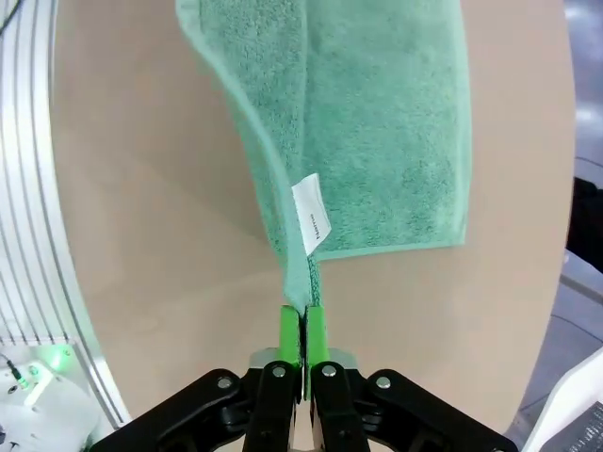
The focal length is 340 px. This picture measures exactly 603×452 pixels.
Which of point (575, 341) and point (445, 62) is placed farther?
point (575, 341)

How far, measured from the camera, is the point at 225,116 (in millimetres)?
257

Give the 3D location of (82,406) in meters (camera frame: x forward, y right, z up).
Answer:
(0.401, -0.341, -0.268)

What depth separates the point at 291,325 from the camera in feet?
0.43

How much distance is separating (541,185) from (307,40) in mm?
323

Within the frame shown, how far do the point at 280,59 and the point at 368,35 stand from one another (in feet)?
0.27

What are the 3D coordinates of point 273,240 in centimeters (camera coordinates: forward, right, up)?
(28.4, -2.4, -0.6)

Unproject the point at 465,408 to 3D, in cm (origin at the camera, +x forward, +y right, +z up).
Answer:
(42.7, 24.6, -26.5)

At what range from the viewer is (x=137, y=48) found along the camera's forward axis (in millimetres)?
225

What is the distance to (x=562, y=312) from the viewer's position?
1707 mm

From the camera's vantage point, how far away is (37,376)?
0.38 meters

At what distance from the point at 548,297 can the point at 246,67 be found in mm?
494

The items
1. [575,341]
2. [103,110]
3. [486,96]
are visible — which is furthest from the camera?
[575,341]

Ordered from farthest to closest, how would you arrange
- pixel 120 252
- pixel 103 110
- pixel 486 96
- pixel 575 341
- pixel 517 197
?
pixel 575 341
pixel 517 197
pixel 486 96
pixel 120 252
pixel 103 110

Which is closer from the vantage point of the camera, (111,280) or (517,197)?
(111,280)

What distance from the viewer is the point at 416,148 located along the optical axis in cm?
29.6

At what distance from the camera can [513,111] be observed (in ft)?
1.02

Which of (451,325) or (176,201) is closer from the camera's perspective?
(176,201)

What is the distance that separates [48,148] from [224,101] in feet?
0.91

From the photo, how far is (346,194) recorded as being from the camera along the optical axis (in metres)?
0.29

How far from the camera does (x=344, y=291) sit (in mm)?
322

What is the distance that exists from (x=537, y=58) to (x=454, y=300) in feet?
1.02

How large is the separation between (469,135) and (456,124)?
0.02 m
